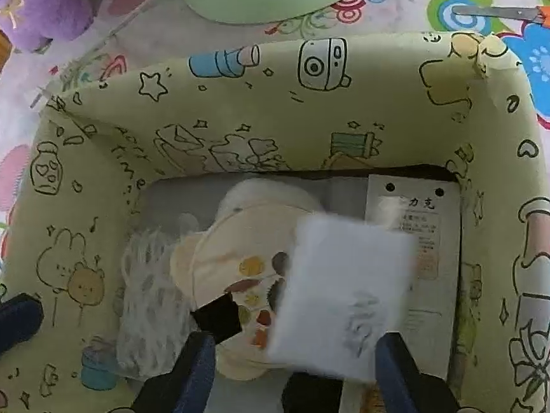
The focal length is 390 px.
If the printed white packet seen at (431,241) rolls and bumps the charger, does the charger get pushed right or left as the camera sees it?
left
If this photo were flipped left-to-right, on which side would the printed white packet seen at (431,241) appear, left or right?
left
